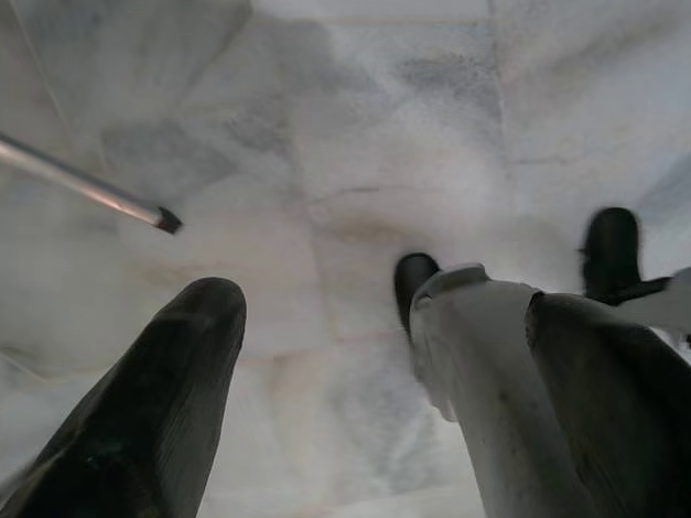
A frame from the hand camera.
Less than 100 millimetres between the lens and the point at (x=627, y=365)? yes
the camera and the point at (x=488, y=89) less than 330 millimetres apart? no
Given 300 millimetres, is the point at (x=273, y=467) nearer the camera than that? no
What depth would a depth sensor at the camera report for the point at (x=467, y=206)? around 597 millimetres
Less than 1000 millimetres between the lens and the point at (x=285, y=337)? yes
please estimate depth for the point at (x=351, y=215) around 607 millimetres
